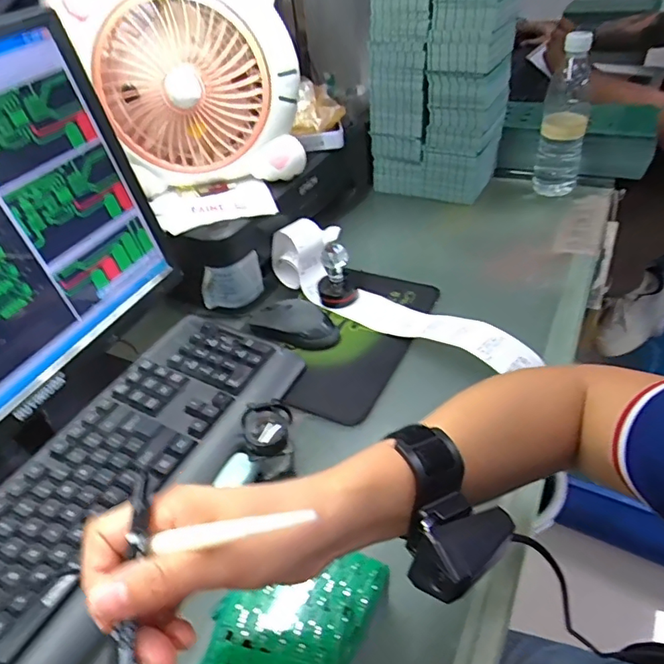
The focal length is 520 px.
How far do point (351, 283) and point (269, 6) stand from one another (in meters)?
0.333

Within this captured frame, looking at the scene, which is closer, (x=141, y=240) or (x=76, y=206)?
(x=76, y=206)

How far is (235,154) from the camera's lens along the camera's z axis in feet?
2.138

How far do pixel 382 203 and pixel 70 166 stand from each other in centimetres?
52.7

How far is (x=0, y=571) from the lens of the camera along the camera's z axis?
0.404 m

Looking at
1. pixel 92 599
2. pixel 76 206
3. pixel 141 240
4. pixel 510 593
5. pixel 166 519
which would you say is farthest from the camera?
pixel 141 240

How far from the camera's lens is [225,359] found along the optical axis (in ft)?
1.853

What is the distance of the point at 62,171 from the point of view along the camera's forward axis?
49.5 centimetres

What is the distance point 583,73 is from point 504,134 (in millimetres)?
174

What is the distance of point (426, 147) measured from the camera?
80.6cm

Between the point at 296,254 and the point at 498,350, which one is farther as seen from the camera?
the point at 296,254

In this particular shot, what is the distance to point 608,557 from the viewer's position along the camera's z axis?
104.0 centimetres

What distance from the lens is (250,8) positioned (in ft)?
1.851

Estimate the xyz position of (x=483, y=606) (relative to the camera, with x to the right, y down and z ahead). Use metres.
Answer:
(0.112, 0.203, 0.383)

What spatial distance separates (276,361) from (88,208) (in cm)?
24.6

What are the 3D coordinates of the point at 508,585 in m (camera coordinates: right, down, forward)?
(0.137, 0.197, 0.403)

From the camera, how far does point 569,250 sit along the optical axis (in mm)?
729

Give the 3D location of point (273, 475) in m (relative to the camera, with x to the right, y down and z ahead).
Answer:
(-0.055, 0.135, 0.489)

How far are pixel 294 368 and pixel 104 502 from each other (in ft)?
0.734

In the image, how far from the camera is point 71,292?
1.697ft

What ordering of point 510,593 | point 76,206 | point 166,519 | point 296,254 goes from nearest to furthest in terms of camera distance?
point 166,519 < point 510,593 < point 76,206 < point 296,254

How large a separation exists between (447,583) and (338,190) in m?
0.695

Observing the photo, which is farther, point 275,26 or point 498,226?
point 498,226
